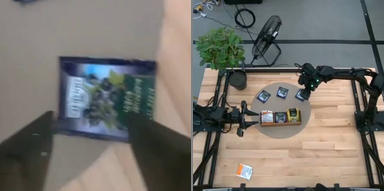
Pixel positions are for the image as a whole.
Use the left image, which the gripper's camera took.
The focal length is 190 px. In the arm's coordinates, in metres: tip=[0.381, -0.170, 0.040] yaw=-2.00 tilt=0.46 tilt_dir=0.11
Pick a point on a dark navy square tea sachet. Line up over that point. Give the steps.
Dark navy square tea sachet: at (106, 98)
Going straight down, the gripper lands at: (102, 111)
Error right in the picture: about 0.004 m
Error up in the picture: about 0.011 m
Picture right, in the arm's axes = (cos(yaw), sin(yaw)) = (cos(-2.00), sin(-2.00)) = (-0.416, -0.909)
Picture up, in the arm's axes = (-sin(yaw), cos(yaw)) = (0.909, -0.416)
Move = error right * picture right + error up * picture up = 0.004 * (-0.416, -0.909) + 0.011 * (0.909, -0.416) = (0.008, -0.008) m
New position = tip + move = (0.381, -0.170) + (0.008, -0.008) = (0.389, -0.178) m
Length of the move = sqrt(0.008^2 + (-0.008)^2) = 0.011 m
Lined up before the move (within 0.02 m)? 0.011 < 0.02, so yes
